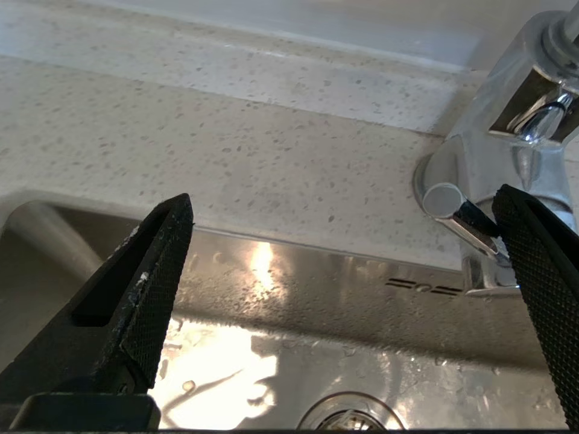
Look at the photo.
Operator: Estimate how far from the lens pixel (60,138) is. Use cm.
Robot: 26.1cm
Operator: Estimate the true distance between pixel (187,46) and pixel (363,277). Use cm.
Robot: 19.2cm
Operator: What's the distance from my viewpoint to pixel (187,46)? Use cm.
Robot: 25.6cm
Operator: Tell me the distance from the viewpoint to pixel (149,31). Use cm.
Robot: 25.2cm
Operator: How far is pixel (555,41) from where the picture was taken? Use cm.
Robot: 15.2cm
